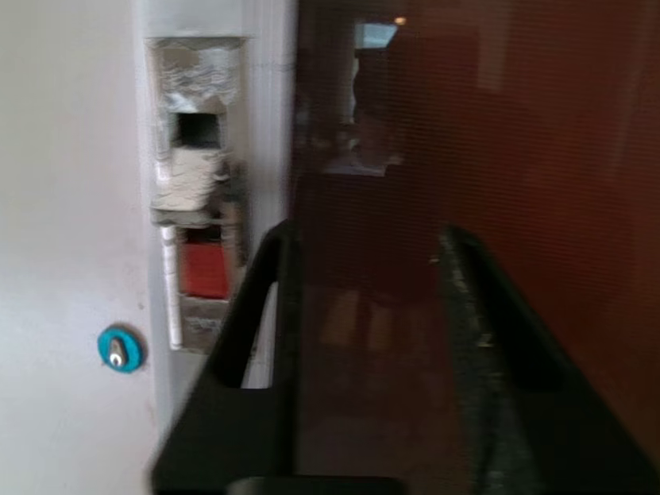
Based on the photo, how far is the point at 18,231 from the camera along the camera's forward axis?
1.567ft

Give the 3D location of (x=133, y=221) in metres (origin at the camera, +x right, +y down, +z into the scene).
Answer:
(-0.170, -0.023, 0.442)

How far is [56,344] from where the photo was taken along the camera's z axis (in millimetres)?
502

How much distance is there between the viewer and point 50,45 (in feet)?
1.370

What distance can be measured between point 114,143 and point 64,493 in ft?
1.291

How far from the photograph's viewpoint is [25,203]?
1.532ft

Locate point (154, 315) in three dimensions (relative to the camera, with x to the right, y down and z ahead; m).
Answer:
(-0.136, 0.053, 0.398)

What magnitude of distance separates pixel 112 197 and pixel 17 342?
205 mm

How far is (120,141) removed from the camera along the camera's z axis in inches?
16.67

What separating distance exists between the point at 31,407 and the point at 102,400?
0.093m

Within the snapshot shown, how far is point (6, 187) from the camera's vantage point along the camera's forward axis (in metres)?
0.467

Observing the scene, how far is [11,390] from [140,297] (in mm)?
208

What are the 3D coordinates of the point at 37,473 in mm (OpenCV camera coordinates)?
(-320, 247, 558)

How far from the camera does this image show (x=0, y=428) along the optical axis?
0.554 meters

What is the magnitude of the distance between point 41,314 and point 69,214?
0.113 meters

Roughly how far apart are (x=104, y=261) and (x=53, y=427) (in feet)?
0.685

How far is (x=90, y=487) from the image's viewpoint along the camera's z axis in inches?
21.35

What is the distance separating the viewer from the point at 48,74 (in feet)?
1.391
